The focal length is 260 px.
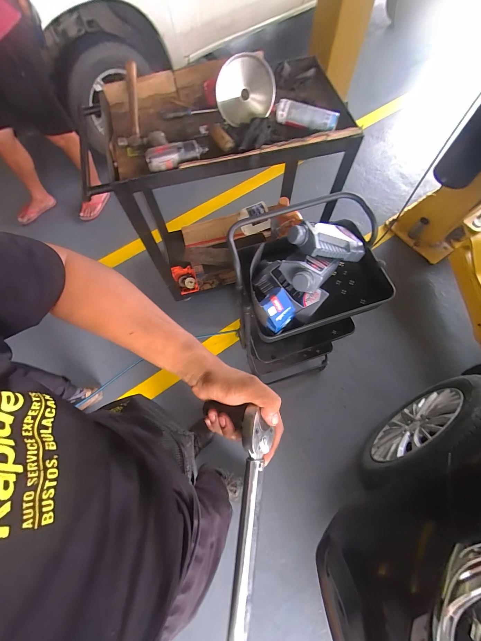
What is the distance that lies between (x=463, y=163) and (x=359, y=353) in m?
0.92

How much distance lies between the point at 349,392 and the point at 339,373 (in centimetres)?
10.4

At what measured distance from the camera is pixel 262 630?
1016 mm

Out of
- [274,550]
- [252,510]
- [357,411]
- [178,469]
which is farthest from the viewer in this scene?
[357,411]

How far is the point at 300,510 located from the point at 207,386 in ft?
3.60

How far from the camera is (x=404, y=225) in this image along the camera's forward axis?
1.56 meters

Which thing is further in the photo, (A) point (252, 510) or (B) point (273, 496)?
(B) point (273, 496)

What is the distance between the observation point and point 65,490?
0.638 feet

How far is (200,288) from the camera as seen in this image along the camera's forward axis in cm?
148.6

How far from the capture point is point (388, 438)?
42.36 inches

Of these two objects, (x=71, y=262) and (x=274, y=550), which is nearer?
(x=71, y=262)

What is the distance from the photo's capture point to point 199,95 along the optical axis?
94.1 centimetres

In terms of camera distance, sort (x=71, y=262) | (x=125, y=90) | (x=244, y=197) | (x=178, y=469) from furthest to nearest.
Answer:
(x=244, y=197)
(x=125, y=90)
(x=178, y=469)
(x=71, y=262)

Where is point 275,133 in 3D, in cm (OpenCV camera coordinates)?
(11.0, -58.8, 82.9)

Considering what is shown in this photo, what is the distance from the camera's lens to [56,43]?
1578 mm

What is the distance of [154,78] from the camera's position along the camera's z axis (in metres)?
0.89

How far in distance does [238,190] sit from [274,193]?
249 mm

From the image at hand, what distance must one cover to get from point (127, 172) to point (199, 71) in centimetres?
41.6

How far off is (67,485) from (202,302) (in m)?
1.40

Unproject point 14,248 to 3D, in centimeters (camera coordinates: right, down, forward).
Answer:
(-22.3, -7.1, 26.0)

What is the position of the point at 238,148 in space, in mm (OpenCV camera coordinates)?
(-6, -509, 776)

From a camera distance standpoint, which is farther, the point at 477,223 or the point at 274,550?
the point at 477,223

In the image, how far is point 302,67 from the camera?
909mm
